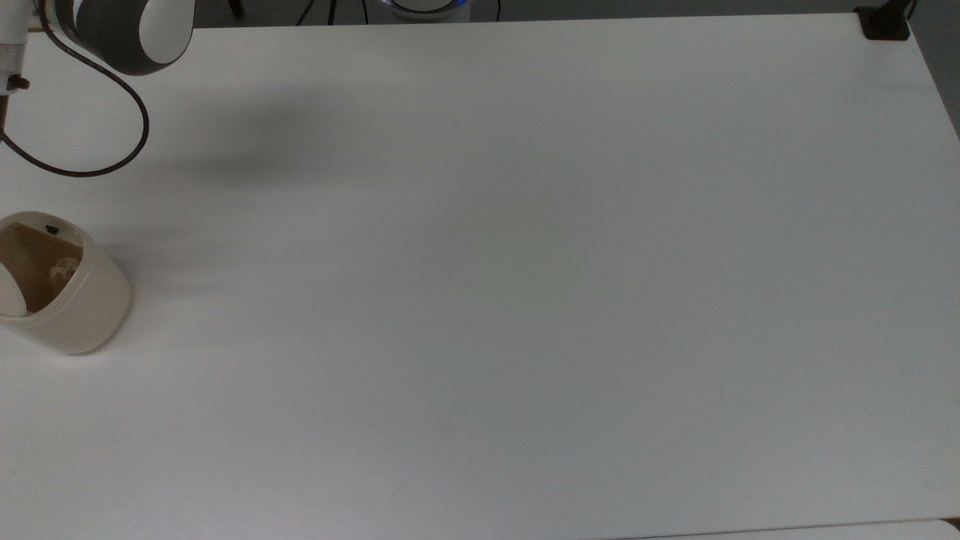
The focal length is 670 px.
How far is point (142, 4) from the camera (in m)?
0.579
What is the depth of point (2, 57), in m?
0.568
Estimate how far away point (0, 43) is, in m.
0.561
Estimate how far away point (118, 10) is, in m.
0.571
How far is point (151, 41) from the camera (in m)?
0.595
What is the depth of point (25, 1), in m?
0.567
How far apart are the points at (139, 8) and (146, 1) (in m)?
0.010
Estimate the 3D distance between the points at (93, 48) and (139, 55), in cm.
4.3
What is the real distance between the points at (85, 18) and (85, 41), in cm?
2.6
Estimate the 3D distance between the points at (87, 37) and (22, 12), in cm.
5.1
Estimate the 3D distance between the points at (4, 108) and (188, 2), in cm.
19.1
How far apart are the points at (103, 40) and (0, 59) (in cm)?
8.2
